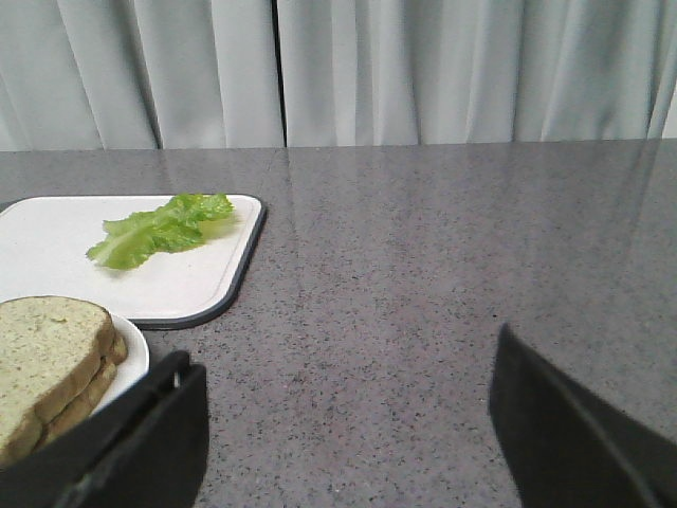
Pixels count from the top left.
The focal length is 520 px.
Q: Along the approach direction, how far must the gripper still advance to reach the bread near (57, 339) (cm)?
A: 20.8cm
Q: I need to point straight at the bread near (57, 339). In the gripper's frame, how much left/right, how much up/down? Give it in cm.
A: left by 19.1cm and down by 11.4cm
